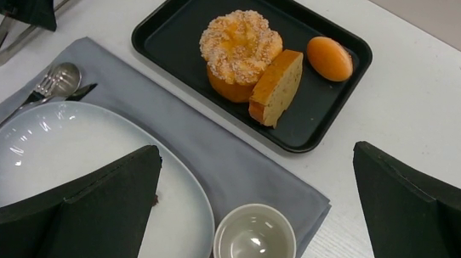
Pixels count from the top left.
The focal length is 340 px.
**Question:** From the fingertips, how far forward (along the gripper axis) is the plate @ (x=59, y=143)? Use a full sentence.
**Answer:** Counting only the direction the gripper points, the plate @ (x=59, y=143) is ahead of the jaw tips by 17.2 cm.

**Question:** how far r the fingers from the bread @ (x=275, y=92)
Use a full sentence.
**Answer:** The bread @ (x=275, y=92) sits 28.9 cm from the gripper's fingertips.

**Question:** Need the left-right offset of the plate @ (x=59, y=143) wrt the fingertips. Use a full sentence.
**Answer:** The lateral move that lines the hand up with the plate @ (x=59, y=143) is 27.5 cm left.

